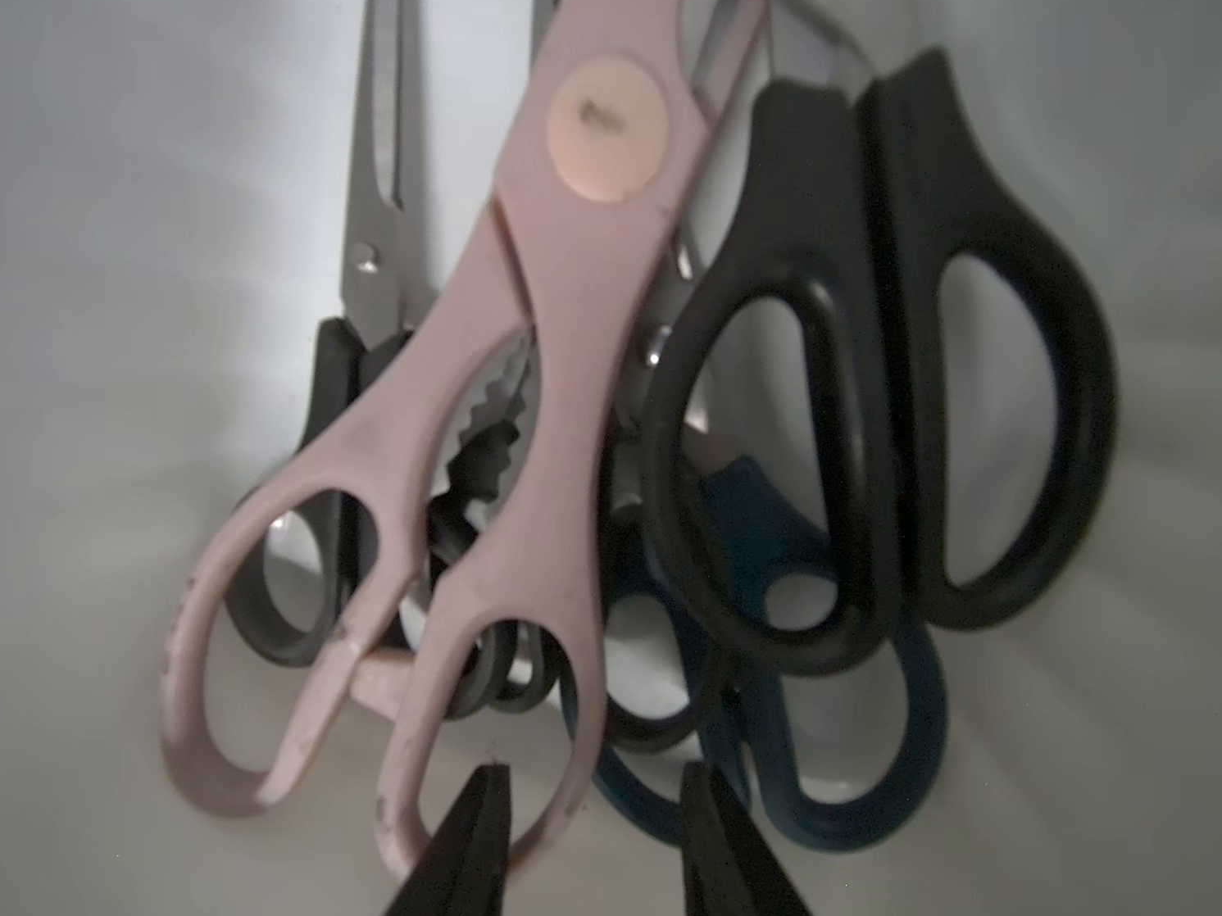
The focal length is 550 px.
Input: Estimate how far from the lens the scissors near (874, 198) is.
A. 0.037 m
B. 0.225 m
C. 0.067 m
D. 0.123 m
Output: C.
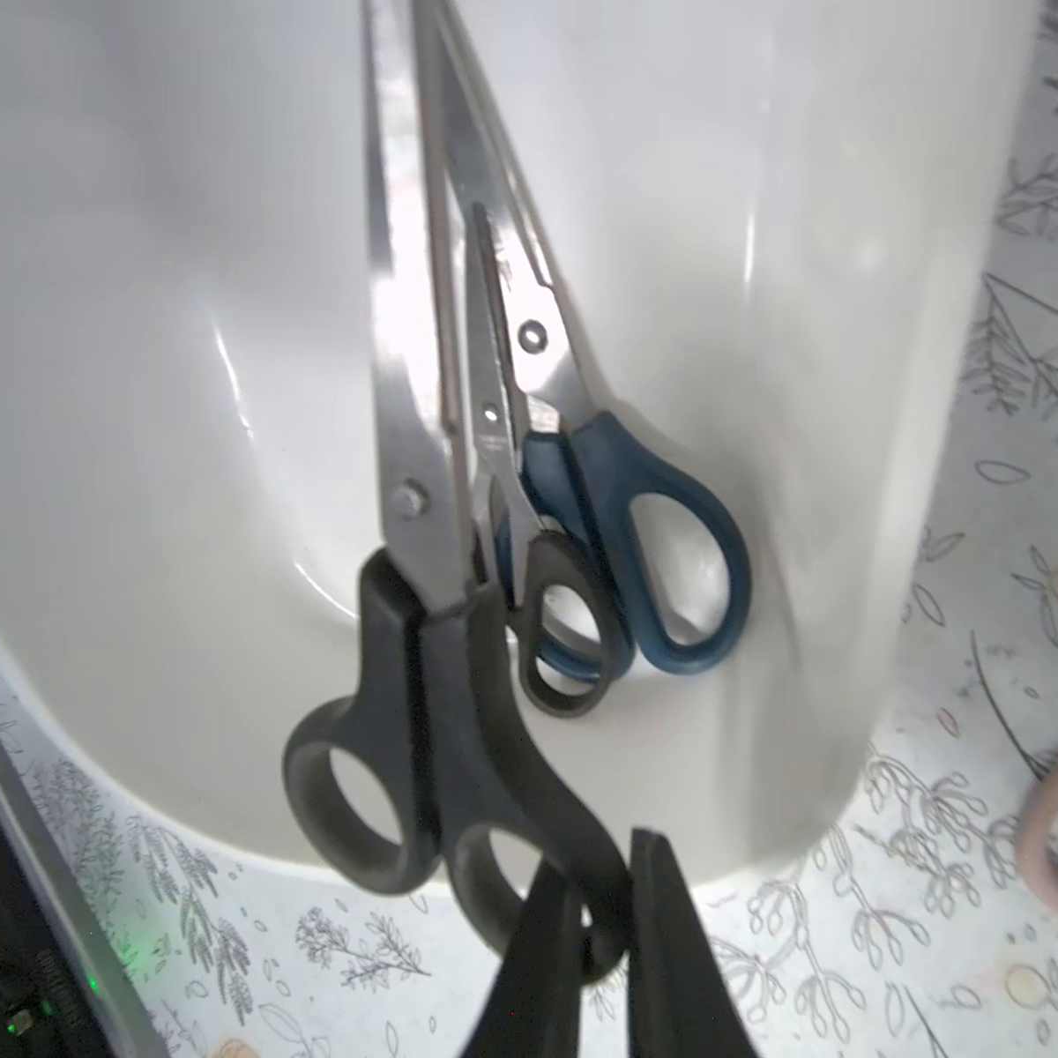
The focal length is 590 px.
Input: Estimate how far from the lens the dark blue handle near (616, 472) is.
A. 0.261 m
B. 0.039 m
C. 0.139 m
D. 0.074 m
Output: C.
